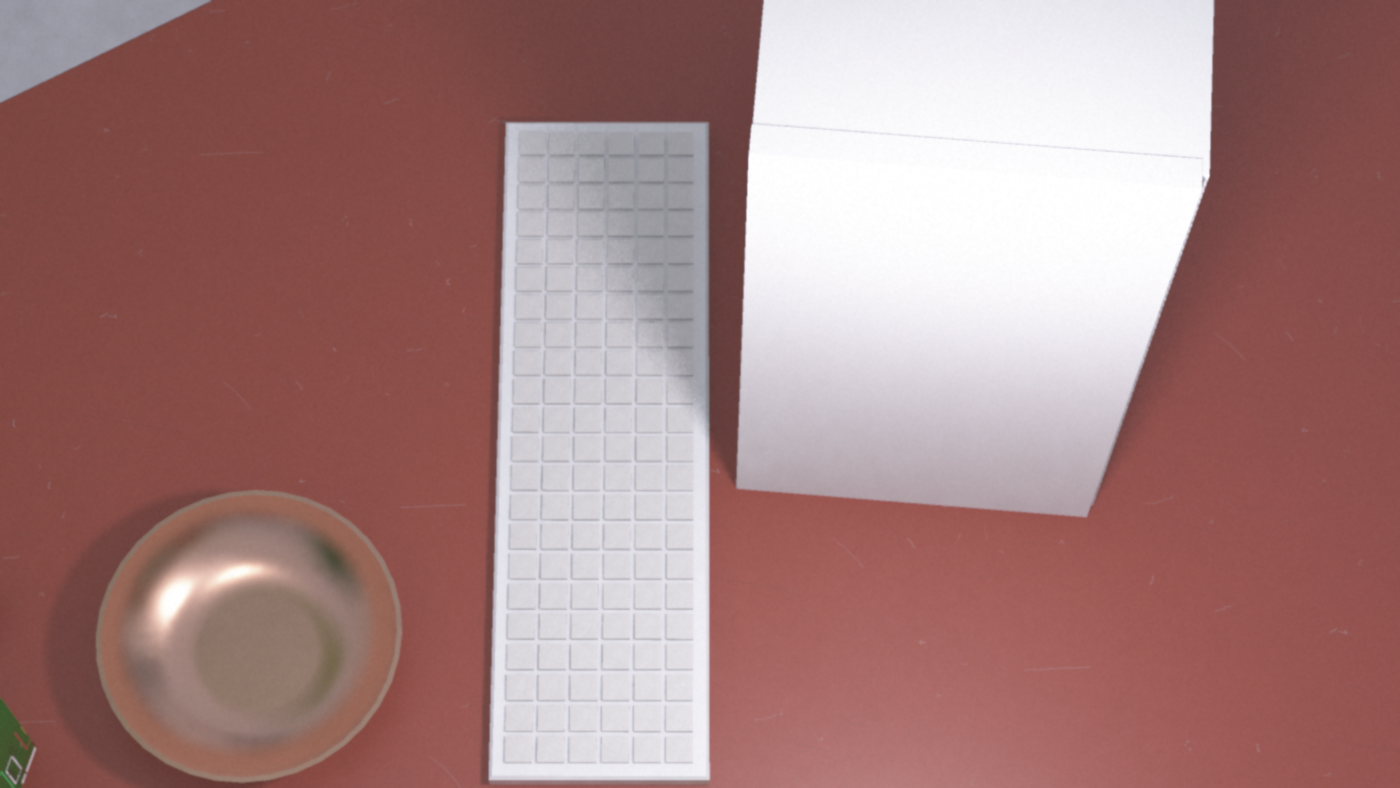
distance from camera to the keyboard at (603,457): 6.2 feet.
depth reading for the surface at (218,561): 6.1 feet.
the surface at (573,185)–the bowl at (248,636) distance: 1.2 feet.
the surface at (613,580) vs the surface at (1148,22) farther: The surface at (613,580).
farther item, the surface at (889,197) vs the bowl at (248,636): The bowl at (248,636).
the surface at (488,351) camera distance: 6.3 feet.
the surface at (761,373) depth estimate: 5.7 feet.
depth to the surface at (573,185): 6.4 feet.
